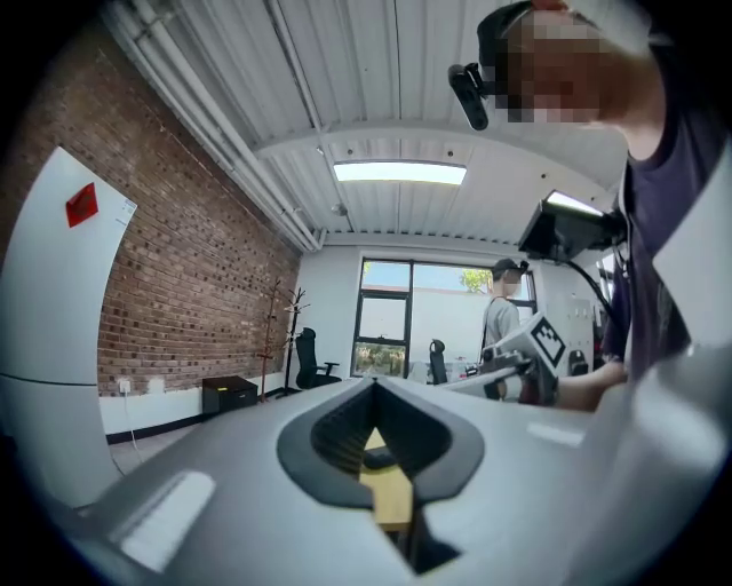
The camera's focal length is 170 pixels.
I'd like to know the distance between the spot at (293,378) and the spot at (475,288). Report lengths in meters. Tell me briefly.

3.62 m

What's the distance between the spot at (275,203) and the spot at (406,135) (meters)? Tell me briefly.

About 1.63 m.

Looking at this photo, would you say the spot at (475,288) is nearer to the camera than the spot at (339,191)? Answer yes or no.

no

which is nearer, the spot at (406,135) or the spot at (293,378)
Tell me briefly.

Looks like the spot at (406,135).

How far from the camera would you say the spot at (257,380) is (meters)? Tell me briefly.

I'd estimate 2.03 m.

What is the depth value of the spot at (275,203) (meters)? Tell me briefly.

Around 1.81 m.

How far into the scene is the spot at (273,337), counting from the camera (meters)? Tell me briefly.

Maybe 2.43 m.

